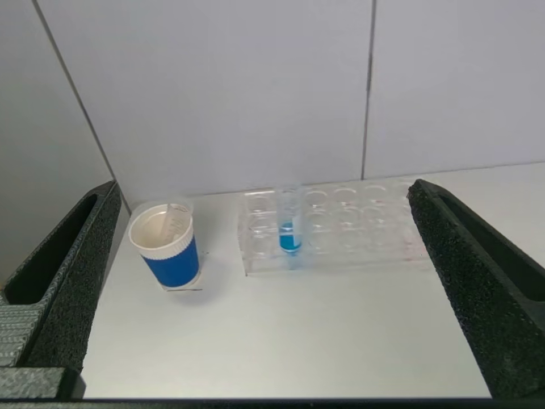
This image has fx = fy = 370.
Question: From the camera, how far is the cup near (169, 256) (millimeters)? Roughly is fine. Spell it out.
Answer: four hundred twenty-five millimetres

Question: The empty tube near (171, 219) or the spot at pixel (348, 202), which one's closer?
Answer: the empty tube near (171, 219)

Question: Give an estimate of the distance between the empty tube near (171, 219) and the blue tube near (290, 233). Report lengths in millimeters. Roughly is fine. Spell it out.
Answer: one hundred fifty-two millimetres

Question: Give me the range from the camera to the blue tube near (290, 233). Report lengths in millimeters. Roughly is fine. Spell it out.
Answer: four hundred fifty-six millimetres

Question: Camera distance of the spot at pixel (392, 160) (millimeters)? Roughly is fine. Spell it out.
Answer: five hundred eighty-seven millimetres

Question: Check whether the distance from the camera to the spot at pixel (389, 189) is below 400 millimetres.
Answer: no

